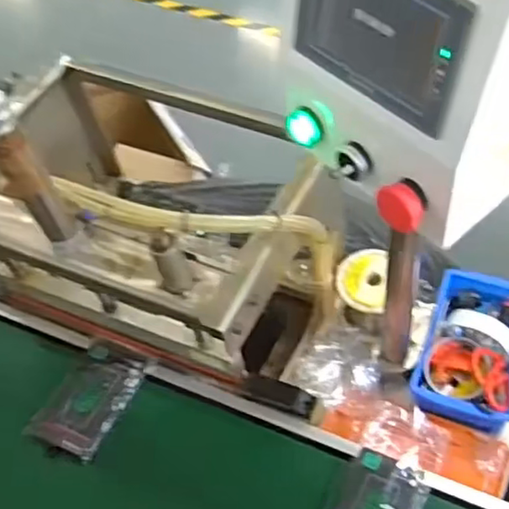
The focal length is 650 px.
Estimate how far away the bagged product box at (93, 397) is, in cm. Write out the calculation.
Edges: (122, 350), (52, 453)
Actual size ~ 15.1 cm
Apparent size = sqrt((122 - 52)**2 + (453 - 350)**2) = 125 px
Depth = focal length * actual size / apparent size = 650 * 15.1 / 125 = 78.5 cm
